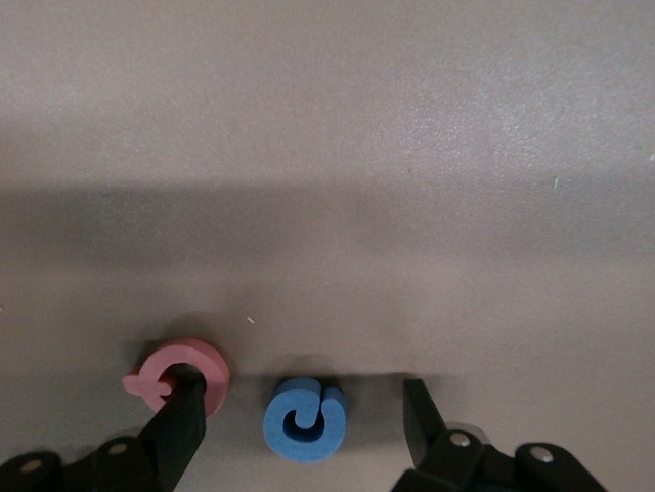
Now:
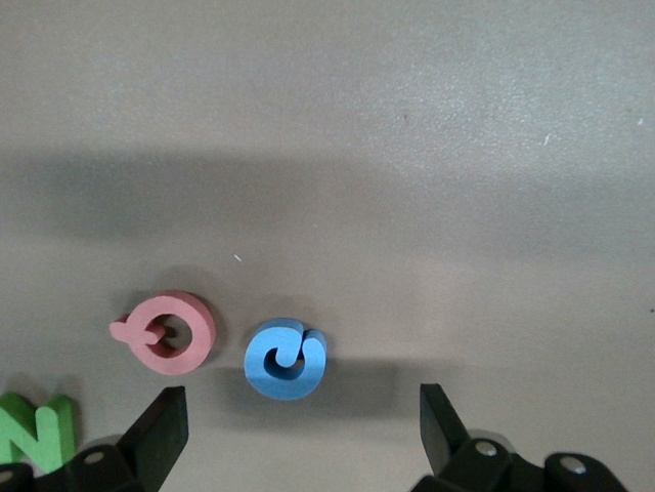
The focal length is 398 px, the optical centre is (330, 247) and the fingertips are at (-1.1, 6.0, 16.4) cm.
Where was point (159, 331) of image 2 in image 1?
[172, 382]
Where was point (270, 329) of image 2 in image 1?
[288, 391]
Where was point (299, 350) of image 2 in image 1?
[318, 411]
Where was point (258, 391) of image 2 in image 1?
[278, 454]
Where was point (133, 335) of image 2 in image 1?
[147, 388]
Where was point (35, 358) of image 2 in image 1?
[48, 416]
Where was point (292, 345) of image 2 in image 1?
[311, 406]
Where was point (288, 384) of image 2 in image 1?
[309, 447]
